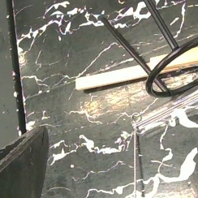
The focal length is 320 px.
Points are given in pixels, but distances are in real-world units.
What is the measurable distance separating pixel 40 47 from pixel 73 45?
0.156 feet

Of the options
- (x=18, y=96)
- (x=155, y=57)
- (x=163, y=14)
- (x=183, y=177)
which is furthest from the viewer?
(x=18, y=96)

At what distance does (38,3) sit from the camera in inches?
16.35

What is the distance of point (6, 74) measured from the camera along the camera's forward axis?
0.411m

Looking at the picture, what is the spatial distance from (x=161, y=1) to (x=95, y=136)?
0.158 metres

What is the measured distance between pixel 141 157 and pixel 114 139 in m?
0.034

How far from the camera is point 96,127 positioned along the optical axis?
336 millimetres

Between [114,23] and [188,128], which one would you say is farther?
[114,23]

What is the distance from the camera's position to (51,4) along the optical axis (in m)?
0.404

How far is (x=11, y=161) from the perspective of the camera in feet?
0.344

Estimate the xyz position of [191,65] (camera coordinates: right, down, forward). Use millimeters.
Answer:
(86, -32, 291)

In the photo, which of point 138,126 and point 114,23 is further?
point 114,23

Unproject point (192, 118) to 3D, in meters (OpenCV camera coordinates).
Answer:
(0.087, 0.018, 0.288)

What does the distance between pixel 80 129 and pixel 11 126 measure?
0.096 meters

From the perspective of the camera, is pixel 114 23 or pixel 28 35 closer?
pixel 114 23

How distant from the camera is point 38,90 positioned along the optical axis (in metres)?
0.384

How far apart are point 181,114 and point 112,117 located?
72 mm

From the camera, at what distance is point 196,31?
0.304 metres

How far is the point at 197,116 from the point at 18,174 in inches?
8.35

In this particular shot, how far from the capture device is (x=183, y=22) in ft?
1.027

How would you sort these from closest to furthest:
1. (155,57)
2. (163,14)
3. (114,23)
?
(155,57)
(163,14)
(114,23)

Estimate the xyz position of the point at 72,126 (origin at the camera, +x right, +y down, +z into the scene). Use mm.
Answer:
(-28, 29, 350)

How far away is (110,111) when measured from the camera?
331 mm
